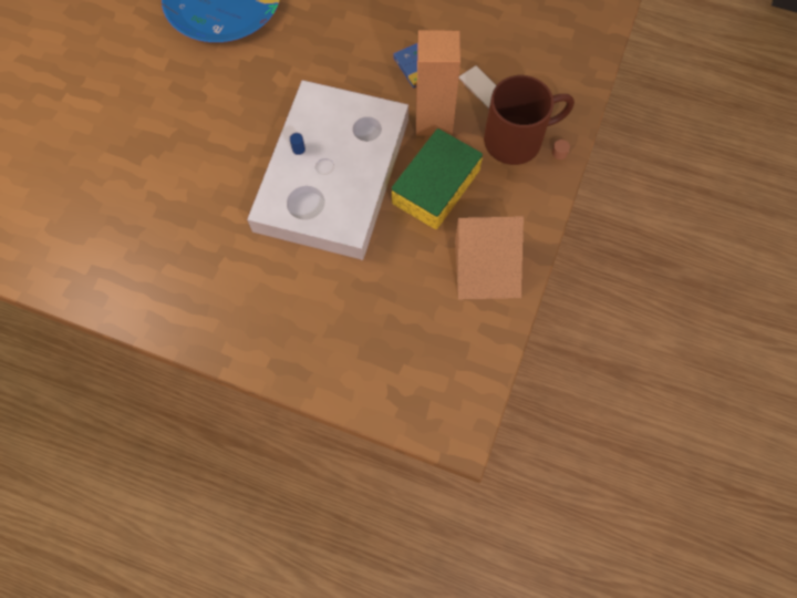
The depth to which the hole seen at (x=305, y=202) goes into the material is 0.7 inches.
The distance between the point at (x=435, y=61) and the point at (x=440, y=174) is 5.4 inches.
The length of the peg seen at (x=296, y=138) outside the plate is 1.0 inches.
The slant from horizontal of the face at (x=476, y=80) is 0 deg.
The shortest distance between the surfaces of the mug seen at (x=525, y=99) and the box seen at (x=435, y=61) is 1.6 inches.
